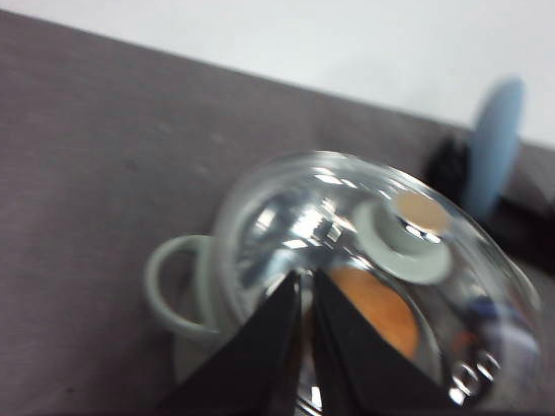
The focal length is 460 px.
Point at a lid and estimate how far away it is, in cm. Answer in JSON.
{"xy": [417, 266], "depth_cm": 29.4}
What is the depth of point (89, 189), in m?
0.474
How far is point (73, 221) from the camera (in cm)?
43.9
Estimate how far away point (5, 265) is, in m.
0.383
